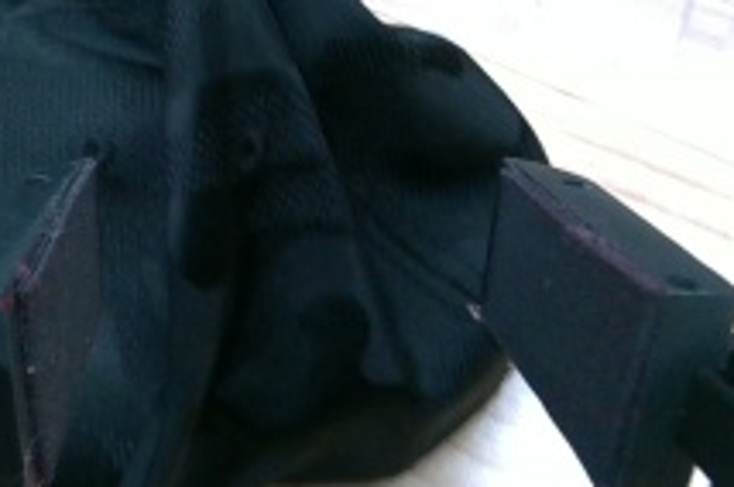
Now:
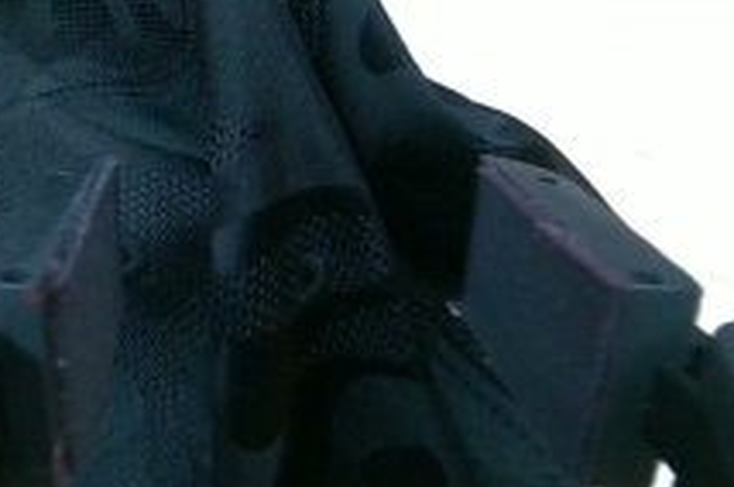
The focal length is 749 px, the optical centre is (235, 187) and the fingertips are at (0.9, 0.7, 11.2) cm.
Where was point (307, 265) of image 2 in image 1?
[247, 138]
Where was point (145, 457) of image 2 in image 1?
[111, 322]
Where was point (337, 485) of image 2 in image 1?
[276, 331]
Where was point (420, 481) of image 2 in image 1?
[347, 326]
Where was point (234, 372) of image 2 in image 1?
[186, 220]
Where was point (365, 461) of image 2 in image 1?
[300, 309]
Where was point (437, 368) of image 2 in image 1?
[367, 242]
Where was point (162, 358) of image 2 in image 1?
[127, 240]
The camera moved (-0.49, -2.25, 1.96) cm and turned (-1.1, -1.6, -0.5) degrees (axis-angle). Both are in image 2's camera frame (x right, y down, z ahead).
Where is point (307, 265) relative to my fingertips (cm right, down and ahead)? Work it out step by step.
Same point in image 1: (247, 138)
Lens distortion: small
With the camera's turn undone = (247, 138) rotated by (1.1, 1.6, 0.5) degrees = (268, 124)
Shift in y = 124 - 265 = -141 px
Pixels from centre = 124 - 187 = -63 px
Depth = (focal length * move down - pixels from centre * move ahead) / shift = (749 * (-2.25) - (-63) * 1.96) / (-141) = (-1685.25 - (-123.48)) / (-141) = -1561.77 / (-141) = 11.1 cm
Right of the camera = (x - centre x) * depth / focal length = (307 - 235) * 11.1 / 749 = 1.1 cm
Down from the camera = (y - centre y) * depth / focal length = (265 - 187) * 11.1 / 749 = 1.2 cm
Offset = (right, down, depth) - fingertips = (1.1, 1.2, 11.1) - (0.9, 0.7, 11.2) = (0.2, 0.5, -0.1) cm
Would the fingertips close on that exact spot? yes
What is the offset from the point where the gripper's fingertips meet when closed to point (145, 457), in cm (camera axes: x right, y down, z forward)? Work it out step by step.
Same point in image 1: (111, 322)
Lens distortion: small
With the camera's turn undone = (111, 322) rotated by (1.1, 1.6, 0.5) degrees = (132, 306)
Shift in y = 306 - 457 = -151 px
Pixels from centre = 306 - 187 = 119 px
Depth = (focal length * move down - pixels from centre * move ahead) / shift = (749 * (-2.25) - 119 * 1.96) / (-151) = (-1685.25 - 233.24) / (-151) = -1918.49 / (-151) = 12.7 cm
Right of the camera = (x - centre x) * depth / focal length = (145 - 235) * 12.7 / 749 = -1.5 cm
Down from the camera = (y - centre y) * depth / focal length = (457 - 187) * 12.7 / 749 = 4.6 cm
Offset = (right, down, depth) - fingertips = (-1.5, 4.6, 12.7) - (0.9, 0.7, 11.2) = (-2.4, 3.9, 1.5) cm
Would the fingertips close on that exact spot? no
